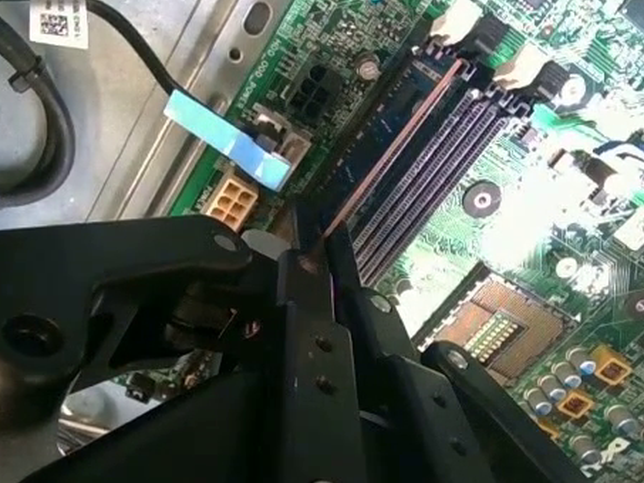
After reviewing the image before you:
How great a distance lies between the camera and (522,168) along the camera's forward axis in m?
0.175

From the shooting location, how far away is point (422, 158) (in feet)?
0.536

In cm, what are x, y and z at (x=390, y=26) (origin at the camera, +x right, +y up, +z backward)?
(1.8, 5.7, -15.1)

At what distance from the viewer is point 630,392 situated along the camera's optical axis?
0.221m

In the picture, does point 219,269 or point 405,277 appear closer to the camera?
point 219,269

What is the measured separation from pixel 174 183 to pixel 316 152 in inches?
1.84

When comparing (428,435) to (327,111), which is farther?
(327,111)

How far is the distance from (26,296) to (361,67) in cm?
10.1

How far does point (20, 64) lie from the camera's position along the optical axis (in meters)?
0.148

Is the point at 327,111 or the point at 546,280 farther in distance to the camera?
the point at 546,280

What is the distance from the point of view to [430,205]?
17.1cm

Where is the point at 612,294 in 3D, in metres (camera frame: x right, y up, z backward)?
(0.100, -0.019, -0.200)

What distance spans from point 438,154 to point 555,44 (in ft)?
0.140

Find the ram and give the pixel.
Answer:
(380, 165)

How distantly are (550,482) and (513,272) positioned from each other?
10.7cm

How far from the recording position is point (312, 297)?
11.1 centimetres

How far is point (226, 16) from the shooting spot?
15.9cm

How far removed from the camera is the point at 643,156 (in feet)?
0.525
